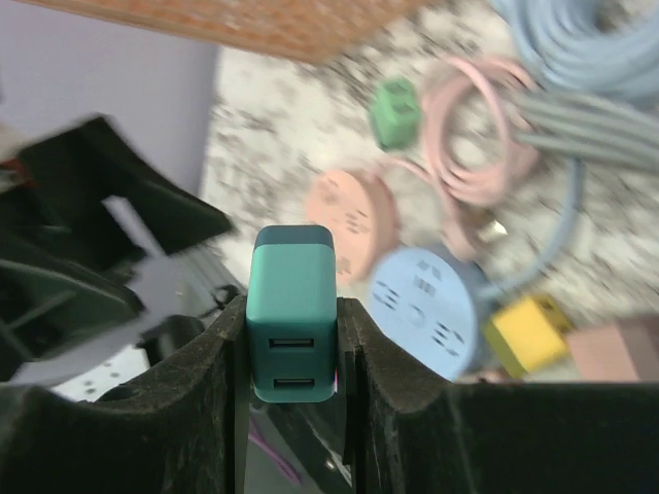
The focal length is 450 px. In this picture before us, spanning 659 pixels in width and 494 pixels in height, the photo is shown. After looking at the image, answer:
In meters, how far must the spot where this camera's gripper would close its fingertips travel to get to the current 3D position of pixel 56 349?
0.149

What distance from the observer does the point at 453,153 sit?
346mm

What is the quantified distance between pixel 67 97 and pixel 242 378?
0.635 meters

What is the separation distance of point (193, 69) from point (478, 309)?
0.562 metres

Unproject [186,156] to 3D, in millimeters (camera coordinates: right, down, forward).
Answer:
(-233, -147, 723)

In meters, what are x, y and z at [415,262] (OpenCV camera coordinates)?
(0.066, 0.012, 0.348)

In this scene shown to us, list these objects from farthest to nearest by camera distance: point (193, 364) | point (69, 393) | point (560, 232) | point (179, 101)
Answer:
point (179, 101), point (69, 393), point (560, 232), point (193, 364)

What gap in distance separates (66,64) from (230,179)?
255 millimetres

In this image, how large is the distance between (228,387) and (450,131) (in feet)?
1.018

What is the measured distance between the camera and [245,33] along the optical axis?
38.8 centimetres

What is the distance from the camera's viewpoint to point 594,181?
10.69 inches

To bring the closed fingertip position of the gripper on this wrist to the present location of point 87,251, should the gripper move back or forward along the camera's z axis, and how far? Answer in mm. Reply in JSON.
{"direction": "forward", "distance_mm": 114}

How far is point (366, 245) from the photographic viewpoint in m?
0.389

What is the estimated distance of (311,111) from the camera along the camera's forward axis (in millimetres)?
482

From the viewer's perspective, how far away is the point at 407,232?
15.35 inches

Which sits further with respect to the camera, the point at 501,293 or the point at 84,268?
the point at 501,293

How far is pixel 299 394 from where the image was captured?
13.2cm

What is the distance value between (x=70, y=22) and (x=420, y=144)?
19.18 inches

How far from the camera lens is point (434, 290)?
13.21 inches

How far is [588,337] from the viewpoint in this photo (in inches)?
10.08

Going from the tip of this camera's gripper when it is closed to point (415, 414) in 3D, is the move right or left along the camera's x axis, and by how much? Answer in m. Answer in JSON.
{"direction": "right", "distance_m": 0.019}

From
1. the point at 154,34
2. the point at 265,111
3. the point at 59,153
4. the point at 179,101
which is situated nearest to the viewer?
the point at 59,153

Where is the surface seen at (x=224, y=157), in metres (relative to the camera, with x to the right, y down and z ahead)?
(-0.152, -0.129, 0.647)

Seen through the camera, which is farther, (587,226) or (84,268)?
(587,226)

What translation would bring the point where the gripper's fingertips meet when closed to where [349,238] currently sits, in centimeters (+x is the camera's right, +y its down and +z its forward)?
(2.9, -2.7, 25.6)

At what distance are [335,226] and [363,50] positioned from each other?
16.5 centimetres

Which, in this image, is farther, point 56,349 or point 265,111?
point 265,111
